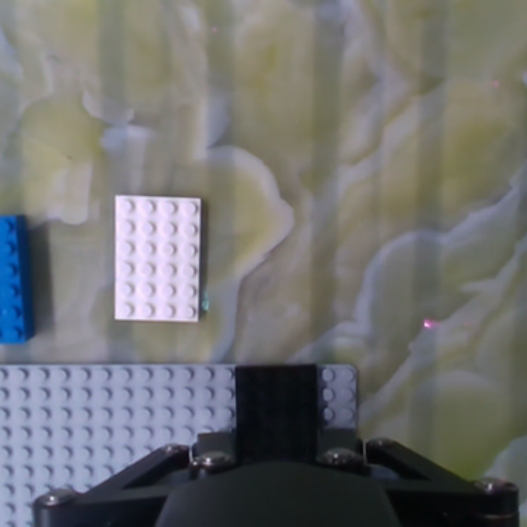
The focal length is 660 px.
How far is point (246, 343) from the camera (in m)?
0.260
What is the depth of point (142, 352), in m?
0.260
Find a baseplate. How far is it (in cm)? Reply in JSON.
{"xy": [35, 438], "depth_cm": 26.2}
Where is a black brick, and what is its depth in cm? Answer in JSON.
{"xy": [277, 395], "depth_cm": 25.0}
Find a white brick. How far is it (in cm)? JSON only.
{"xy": [157, 256], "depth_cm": 25.1}
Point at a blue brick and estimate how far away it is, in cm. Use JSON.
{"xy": [2, 278], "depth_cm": 24.5}
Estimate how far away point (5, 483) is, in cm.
26.4
